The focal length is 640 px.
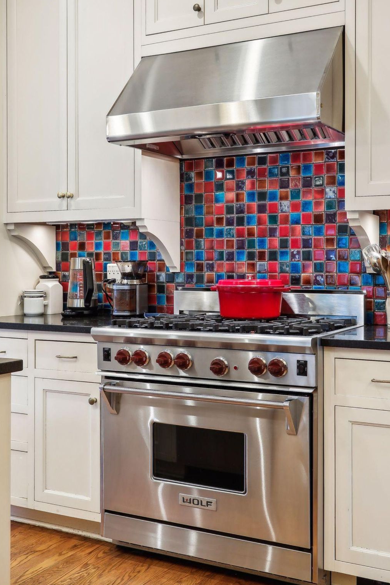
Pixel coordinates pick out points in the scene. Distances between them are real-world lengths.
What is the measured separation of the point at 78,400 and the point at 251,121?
1348 millimetres

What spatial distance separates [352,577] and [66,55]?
8.36 feet

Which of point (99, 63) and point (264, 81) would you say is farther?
point (99, 63)

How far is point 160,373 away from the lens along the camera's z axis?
8.01ft

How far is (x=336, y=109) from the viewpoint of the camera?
7.79 feet

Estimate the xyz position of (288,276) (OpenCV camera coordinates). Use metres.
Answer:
(0.42, -0.07, 2.88)

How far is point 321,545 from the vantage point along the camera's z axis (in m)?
2.22

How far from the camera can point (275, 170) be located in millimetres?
2892

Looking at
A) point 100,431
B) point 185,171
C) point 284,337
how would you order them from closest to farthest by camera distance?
1. point 284,337
2. point 100,431
3. point 185,171

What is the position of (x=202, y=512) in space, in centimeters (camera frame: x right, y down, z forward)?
(3, 81, 237)

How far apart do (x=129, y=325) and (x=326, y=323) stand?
0.78 metres

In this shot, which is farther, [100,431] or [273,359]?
[100,431]

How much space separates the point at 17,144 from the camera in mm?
3216

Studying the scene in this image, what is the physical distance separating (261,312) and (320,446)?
61 centimetres

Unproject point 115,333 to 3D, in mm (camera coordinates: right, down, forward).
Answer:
(-310, 162, 2519)

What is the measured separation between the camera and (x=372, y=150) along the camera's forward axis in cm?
237

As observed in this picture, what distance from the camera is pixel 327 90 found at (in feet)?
7.49

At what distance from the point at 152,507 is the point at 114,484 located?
0.62ft

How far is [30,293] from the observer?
3.22m

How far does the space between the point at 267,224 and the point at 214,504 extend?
1.25 meters

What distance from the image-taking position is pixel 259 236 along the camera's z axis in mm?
2942

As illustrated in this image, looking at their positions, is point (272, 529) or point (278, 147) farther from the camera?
point (278, 147)

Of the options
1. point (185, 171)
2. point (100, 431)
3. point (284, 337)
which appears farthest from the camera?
point (185, 171)
